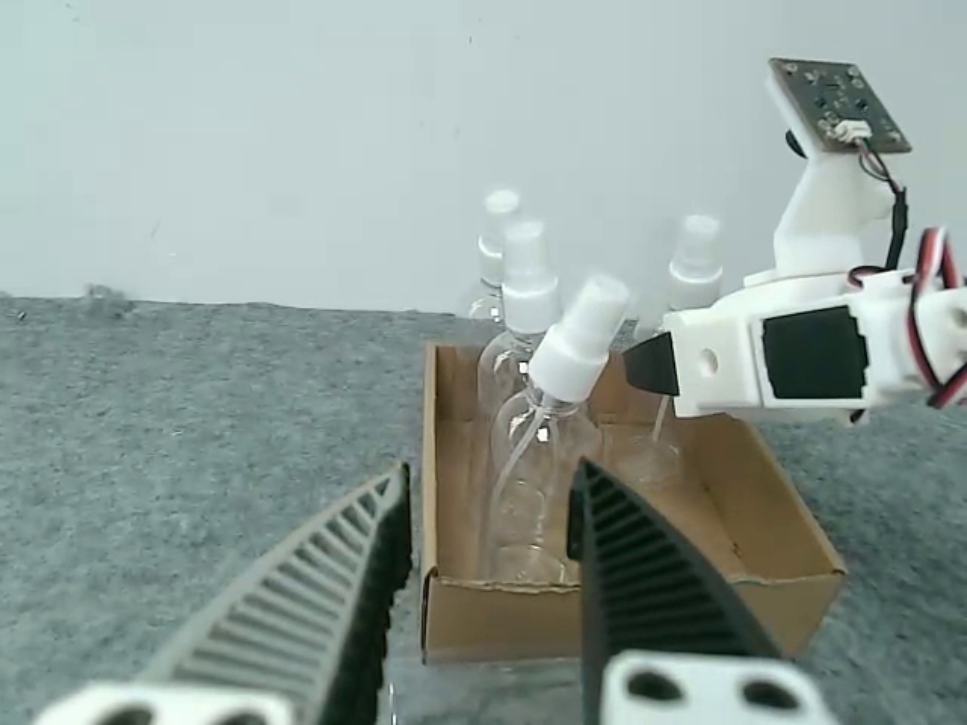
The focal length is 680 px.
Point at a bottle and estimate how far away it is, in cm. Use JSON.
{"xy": [532, 298], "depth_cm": 26.2}
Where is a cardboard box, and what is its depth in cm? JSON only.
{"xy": [736, 505], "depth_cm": 33.9}
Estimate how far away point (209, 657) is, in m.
0.082
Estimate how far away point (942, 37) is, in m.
0.422
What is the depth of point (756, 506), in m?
0.323
